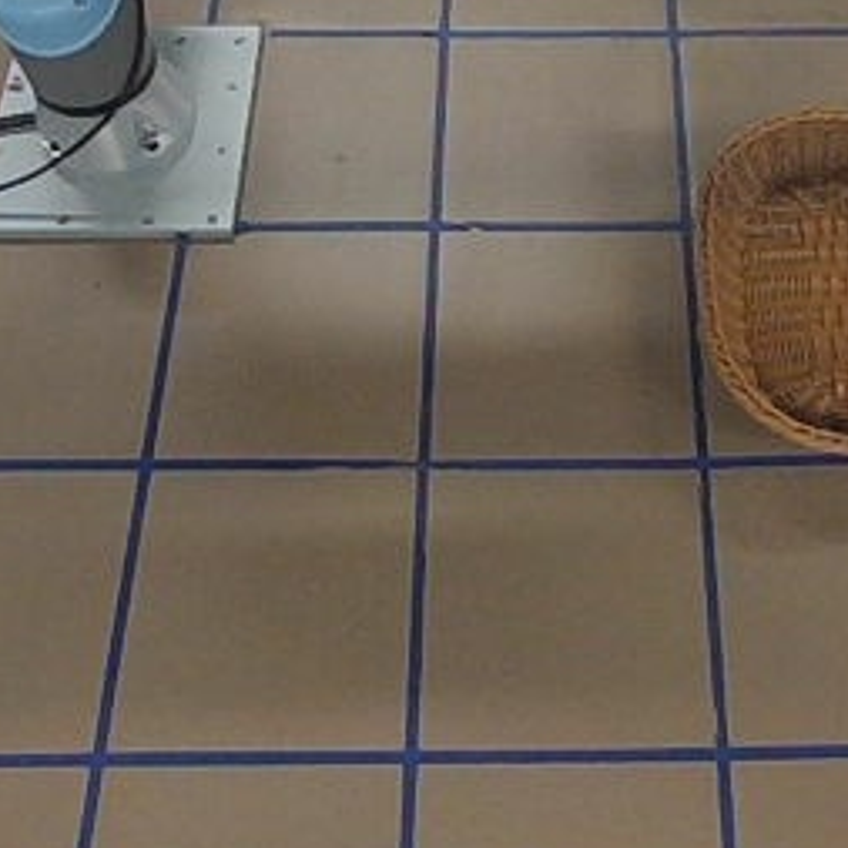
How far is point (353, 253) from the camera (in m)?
1.170
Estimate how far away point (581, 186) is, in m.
1.210
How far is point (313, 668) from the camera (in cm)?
97.9
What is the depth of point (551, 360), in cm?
111.3
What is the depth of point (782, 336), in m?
1.110
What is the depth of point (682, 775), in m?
0.939
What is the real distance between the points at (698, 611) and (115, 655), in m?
0.467
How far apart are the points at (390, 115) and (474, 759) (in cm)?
62.5
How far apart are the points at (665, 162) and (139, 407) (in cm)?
54.3
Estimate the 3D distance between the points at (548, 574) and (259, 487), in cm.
25.7
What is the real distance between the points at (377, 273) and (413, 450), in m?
0.182
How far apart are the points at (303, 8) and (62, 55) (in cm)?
32.5
